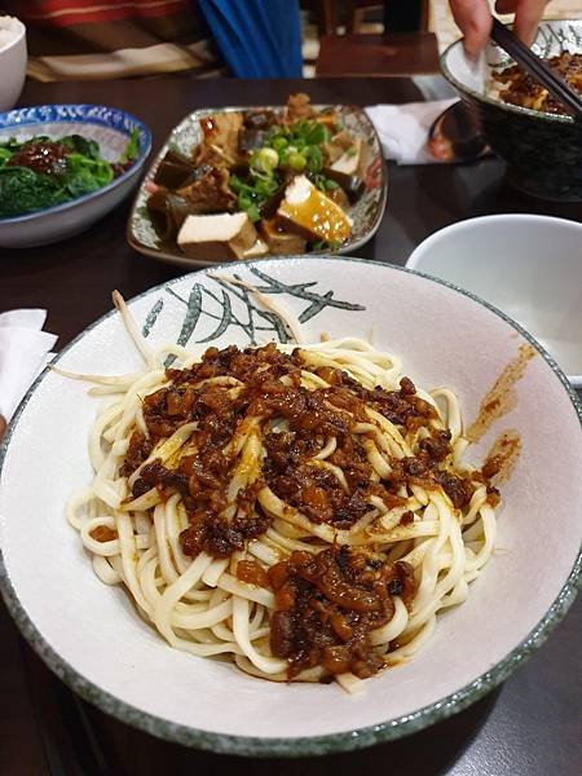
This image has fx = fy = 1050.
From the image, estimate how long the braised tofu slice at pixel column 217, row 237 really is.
Around 4.2 cm
